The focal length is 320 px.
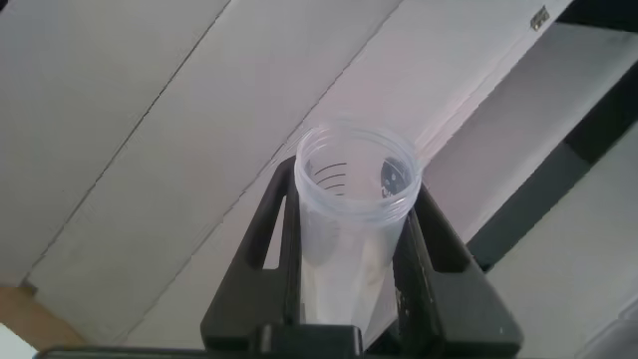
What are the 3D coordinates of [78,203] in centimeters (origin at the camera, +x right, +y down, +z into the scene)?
(-78.1, 6.9, 105.0)

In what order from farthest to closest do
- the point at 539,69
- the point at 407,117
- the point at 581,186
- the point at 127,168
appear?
the point at 581,186 → the point at 127,168 → the point at 539,69 → the point at 407,117

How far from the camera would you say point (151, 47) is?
94.2cm

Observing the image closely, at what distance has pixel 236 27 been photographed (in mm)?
970

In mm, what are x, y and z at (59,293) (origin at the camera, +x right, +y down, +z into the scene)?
(-890, 383, 1107)

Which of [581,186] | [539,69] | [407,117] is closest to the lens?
[407,117]

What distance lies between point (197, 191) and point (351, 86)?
0.59 meters

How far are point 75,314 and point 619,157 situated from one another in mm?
1963

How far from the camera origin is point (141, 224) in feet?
3.51

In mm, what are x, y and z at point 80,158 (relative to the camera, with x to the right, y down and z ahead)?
(-742, -78, 1006)

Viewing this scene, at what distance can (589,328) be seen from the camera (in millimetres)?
1067

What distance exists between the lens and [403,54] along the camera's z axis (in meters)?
0.91

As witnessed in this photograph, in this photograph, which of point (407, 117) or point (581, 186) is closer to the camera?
point (407, 117)

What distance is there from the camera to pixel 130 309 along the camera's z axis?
111.6 centimetres

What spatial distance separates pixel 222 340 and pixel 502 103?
1094 mm

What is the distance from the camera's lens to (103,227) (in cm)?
106.8

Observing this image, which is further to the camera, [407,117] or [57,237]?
[57,237]

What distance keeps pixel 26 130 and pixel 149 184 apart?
366mm

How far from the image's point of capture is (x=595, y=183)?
3.652 feet

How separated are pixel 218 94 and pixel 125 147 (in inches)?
13.55

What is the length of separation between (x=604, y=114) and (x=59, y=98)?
5.603ft

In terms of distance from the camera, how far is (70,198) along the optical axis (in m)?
1.04

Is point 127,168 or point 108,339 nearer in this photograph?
point 127,168
